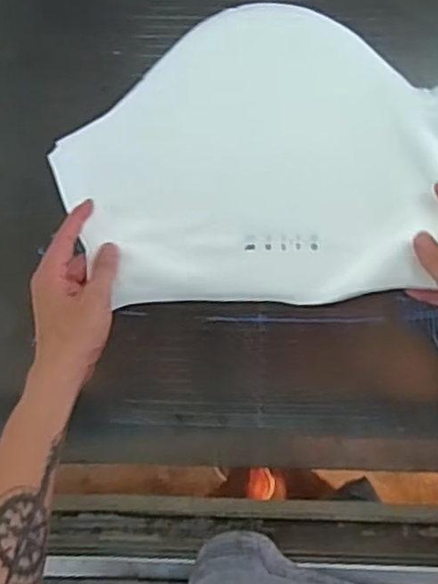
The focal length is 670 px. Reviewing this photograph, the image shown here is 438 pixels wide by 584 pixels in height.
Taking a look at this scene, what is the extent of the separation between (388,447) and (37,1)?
562mm

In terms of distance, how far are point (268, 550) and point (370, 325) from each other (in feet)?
0.705

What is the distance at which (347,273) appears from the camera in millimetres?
631

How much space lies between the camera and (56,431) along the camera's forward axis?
0.537 meters

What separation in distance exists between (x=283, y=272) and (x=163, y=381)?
0.156 metres

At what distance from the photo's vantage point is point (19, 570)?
0.466 meters

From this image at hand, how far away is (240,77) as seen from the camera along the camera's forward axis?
63.0 centimetres

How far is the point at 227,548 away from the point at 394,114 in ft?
1.335

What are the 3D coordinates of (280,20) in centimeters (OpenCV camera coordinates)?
(6.1, -26.8, 62.6)

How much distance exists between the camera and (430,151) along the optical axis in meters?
0.603

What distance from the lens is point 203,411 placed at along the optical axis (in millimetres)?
664

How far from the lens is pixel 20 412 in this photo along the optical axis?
54.1cm

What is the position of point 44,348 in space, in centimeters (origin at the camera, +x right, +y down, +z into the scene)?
(-14.4, 4.3, 58.2)

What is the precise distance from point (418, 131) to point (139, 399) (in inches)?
14.54

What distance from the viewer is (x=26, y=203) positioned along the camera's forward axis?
662 millimetres

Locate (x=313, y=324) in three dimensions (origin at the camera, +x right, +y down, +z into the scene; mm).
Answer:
(92, 28, 644)

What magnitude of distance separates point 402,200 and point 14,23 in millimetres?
426

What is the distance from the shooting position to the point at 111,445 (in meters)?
0.671
